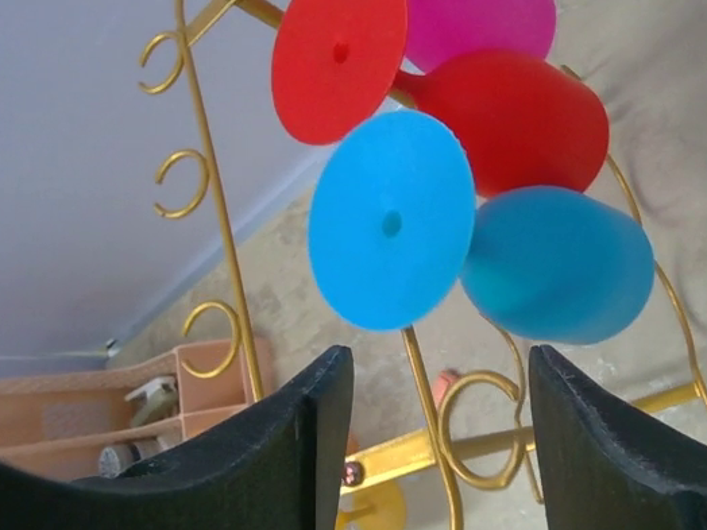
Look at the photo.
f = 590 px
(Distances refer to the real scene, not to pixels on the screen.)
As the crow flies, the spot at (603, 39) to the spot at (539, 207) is 338 millimetres.
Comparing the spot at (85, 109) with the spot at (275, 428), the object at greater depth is the spot at (85, 109).
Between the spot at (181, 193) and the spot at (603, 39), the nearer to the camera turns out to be the spot at (603, 39).
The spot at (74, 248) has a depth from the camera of 778 millimetres.
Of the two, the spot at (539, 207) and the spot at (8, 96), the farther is the spot at (8, 96).
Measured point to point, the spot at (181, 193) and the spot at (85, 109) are 168 millimetres apart.
